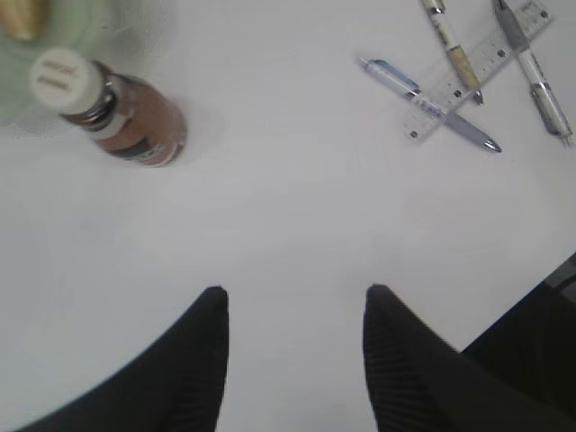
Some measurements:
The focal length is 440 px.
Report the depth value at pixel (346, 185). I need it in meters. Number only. 0.393
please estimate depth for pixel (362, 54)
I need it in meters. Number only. 0.394
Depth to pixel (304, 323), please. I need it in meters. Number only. 0.393
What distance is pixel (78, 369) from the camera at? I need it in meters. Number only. 0.392
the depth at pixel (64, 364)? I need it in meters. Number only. 0.392
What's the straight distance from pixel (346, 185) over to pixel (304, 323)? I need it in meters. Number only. 0.128
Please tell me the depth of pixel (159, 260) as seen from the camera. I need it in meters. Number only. 0.393
